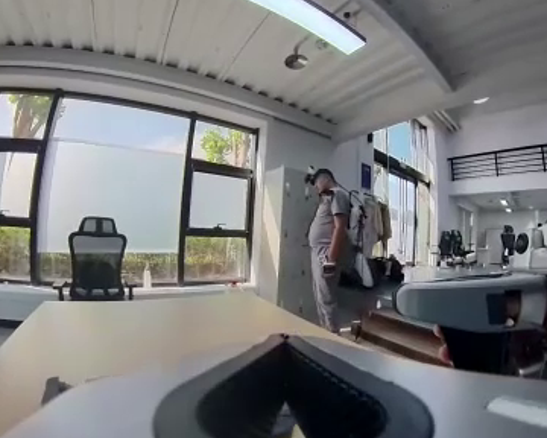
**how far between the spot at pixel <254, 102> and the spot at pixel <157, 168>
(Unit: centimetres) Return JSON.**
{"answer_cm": 146.3}

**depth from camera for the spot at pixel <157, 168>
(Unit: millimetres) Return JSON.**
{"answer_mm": 2579}

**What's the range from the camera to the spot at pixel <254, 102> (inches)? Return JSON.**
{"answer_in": 109.3}

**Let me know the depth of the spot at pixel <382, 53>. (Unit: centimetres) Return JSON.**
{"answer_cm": 186.6}

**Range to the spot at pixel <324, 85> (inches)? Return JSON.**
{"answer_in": 100.8}

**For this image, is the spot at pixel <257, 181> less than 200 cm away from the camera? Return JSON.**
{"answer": false}

